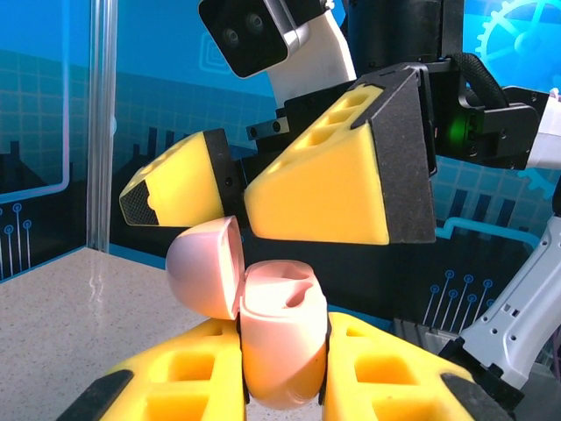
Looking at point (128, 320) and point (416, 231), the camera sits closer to point (416, 231).
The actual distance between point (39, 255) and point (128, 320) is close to 30.0cm.
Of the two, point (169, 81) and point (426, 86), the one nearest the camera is point (426, 86).
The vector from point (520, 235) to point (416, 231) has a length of 67.4cm.
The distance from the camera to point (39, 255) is 71.6cm.
